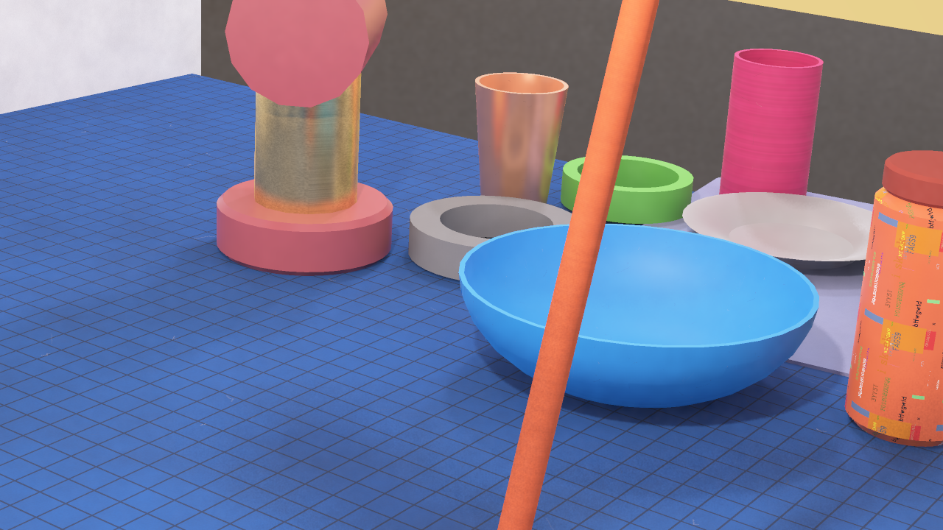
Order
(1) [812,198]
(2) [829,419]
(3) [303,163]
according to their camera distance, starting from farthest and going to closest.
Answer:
(1) [812,198], (3) [303,163], (2) [829,419]

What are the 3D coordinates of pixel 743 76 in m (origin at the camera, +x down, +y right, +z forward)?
(-0.139, 0.202, 1.217)

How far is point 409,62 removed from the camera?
4.703m

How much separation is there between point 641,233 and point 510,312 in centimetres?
10.4

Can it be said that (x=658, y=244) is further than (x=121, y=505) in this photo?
Yes

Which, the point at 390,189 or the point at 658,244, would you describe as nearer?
the point at 658,244

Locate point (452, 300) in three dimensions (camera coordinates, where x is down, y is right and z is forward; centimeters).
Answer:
(2.2, -1.2, 102.4)

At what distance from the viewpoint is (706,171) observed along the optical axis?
12.441ft

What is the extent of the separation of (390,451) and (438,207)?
0.327 m

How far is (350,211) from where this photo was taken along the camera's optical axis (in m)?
1.069

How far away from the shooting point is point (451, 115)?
13.609ft

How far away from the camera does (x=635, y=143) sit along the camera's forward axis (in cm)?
398.8

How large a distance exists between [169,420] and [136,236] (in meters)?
0.295

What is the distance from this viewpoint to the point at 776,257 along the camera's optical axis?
3.581ft

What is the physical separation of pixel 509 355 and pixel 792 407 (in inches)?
6.34

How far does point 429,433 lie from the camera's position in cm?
83.9

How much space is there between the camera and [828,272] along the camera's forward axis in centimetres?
110.8

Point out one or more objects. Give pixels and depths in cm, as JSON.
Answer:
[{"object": "mug", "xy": [770, 121], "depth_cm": 121.4}, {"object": "plate", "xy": [785, 227], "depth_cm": 118.6}]
